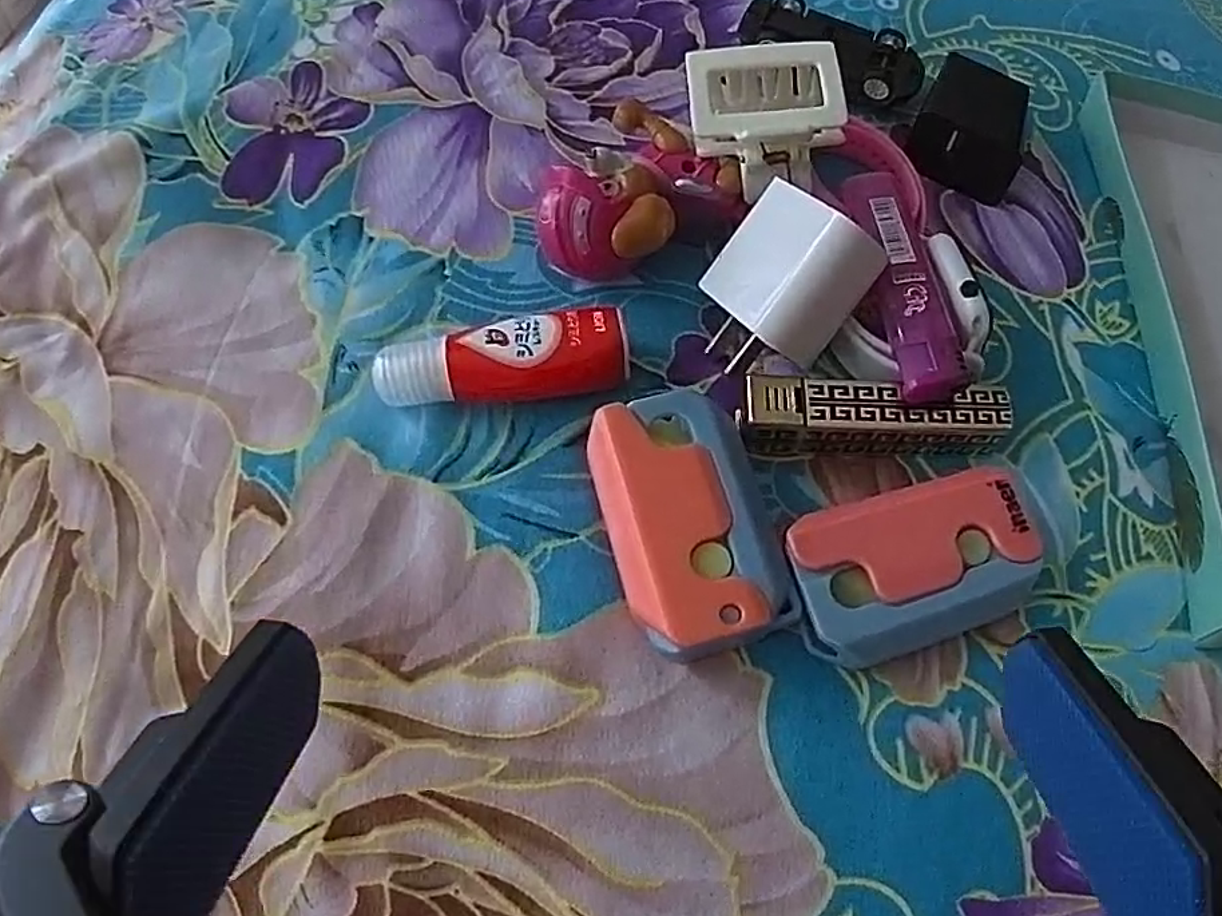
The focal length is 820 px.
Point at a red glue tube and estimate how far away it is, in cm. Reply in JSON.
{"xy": [560, 353], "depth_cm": 23.3}
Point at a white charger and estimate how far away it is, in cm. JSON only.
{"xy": [798, 262], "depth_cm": 22.3}
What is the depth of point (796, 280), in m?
0.22
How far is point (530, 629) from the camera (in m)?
0.21
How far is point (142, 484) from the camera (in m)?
0.23
